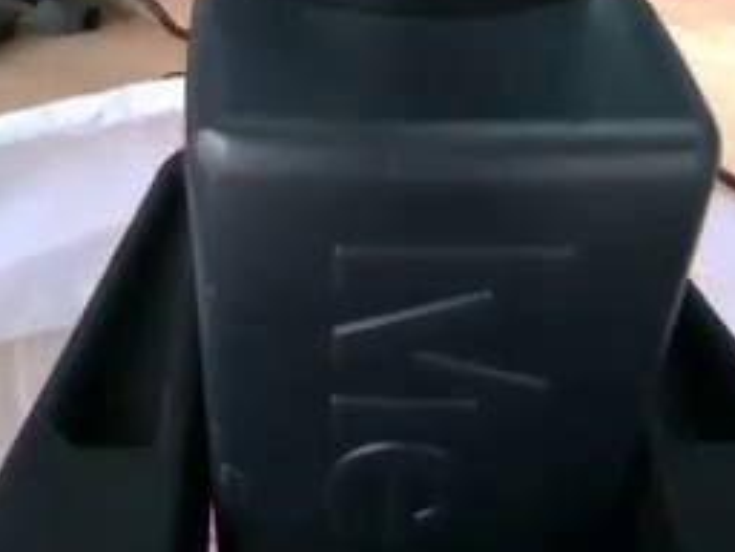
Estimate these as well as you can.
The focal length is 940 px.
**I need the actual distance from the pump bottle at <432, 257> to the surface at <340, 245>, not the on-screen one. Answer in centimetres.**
0.6 cm

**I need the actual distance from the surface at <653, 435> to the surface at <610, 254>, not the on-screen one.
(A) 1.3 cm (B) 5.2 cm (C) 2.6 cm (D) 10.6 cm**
(C) 2.6 cm

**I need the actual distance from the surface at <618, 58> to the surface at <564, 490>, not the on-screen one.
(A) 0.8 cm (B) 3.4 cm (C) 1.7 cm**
(B) 3.4 cm

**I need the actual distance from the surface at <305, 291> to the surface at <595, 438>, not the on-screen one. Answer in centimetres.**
2.6 cm

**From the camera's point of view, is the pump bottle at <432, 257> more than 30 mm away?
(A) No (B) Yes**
(B) Yes

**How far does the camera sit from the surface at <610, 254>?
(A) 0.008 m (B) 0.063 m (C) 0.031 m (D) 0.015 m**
(B) 0.063 m

